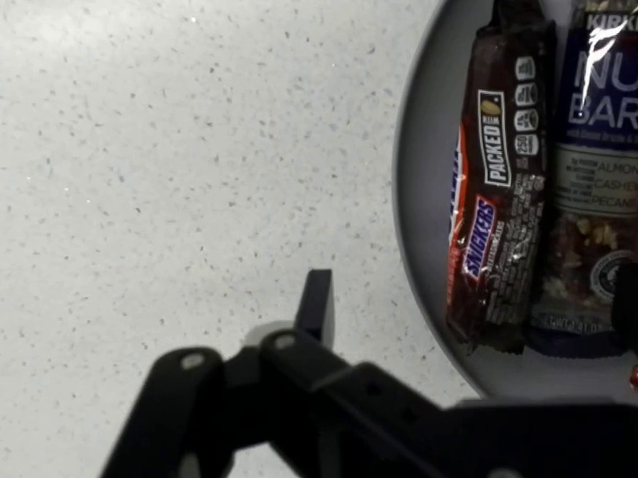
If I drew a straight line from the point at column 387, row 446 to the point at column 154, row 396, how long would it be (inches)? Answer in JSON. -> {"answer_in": 1.8}
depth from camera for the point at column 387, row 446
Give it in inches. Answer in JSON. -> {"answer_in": 3.2}
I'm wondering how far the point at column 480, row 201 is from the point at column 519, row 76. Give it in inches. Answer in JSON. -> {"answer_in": 1.8}
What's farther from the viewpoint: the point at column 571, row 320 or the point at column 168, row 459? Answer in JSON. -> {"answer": "point at column 571, row 320"}
